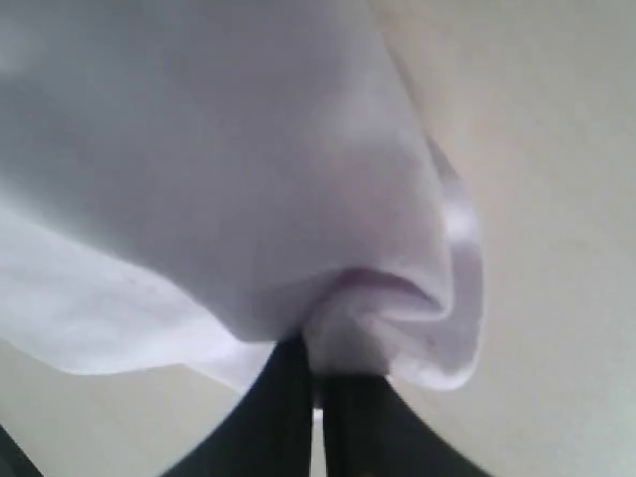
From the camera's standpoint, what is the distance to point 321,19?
0.12 metres

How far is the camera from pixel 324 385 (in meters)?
0.10

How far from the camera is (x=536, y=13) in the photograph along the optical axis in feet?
0.36

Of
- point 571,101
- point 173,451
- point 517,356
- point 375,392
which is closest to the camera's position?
point 375,392

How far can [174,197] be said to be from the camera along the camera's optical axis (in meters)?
0.14

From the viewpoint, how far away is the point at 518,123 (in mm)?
121

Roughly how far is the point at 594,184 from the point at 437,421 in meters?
0.08

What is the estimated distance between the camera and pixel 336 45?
11.8cm

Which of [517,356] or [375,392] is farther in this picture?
[517,356]

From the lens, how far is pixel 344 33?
118 mm

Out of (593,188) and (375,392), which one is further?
(593,188)

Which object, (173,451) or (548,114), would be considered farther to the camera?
(173,451)

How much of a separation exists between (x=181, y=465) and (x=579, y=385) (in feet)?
0.37

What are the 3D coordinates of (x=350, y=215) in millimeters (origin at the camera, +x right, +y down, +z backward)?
(8, -6, -130)

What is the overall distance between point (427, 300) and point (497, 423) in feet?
0.16

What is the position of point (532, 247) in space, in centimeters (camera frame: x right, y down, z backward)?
(5.3, 0.2, -13.2)

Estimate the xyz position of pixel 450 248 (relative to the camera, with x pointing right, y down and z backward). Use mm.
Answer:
(34, 2, -136)

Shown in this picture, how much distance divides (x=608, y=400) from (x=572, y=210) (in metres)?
0.05

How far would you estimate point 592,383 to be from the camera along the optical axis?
140 millimetres

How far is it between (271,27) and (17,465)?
0.819ft

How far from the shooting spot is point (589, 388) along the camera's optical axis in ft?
0.46

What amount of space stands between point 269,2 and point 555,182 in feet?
0.25

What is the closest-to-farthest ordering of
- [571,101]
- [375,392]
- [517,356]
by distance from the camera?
1. [375,392]
2. [571,101]
3. [517,356]
